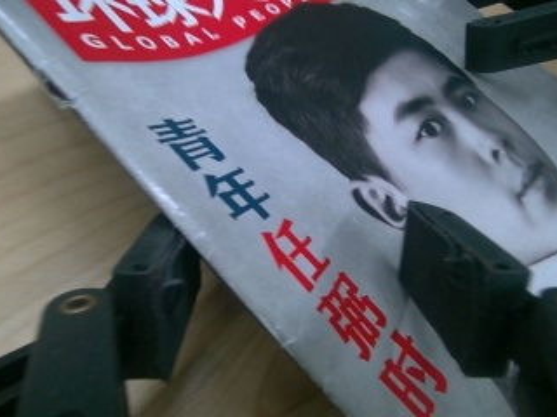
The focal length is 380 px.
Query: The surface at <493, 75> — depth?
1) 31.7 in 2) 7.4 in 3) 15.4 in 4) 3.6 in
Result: 2
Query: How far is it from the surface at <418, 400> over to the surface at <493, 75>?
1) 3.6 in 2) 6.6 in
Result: 2
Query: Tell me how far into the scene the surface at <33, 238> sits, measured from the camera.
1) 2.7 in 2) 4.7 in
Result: 2
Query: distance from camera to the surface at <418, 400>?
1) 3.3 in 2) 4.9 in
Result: 1
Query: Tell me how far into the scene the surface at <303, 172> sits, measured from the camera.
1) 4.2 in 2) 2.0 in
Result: 1
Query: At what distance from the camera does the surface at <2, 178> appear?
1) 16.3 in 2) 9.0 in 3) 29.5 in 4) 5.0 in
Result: 4
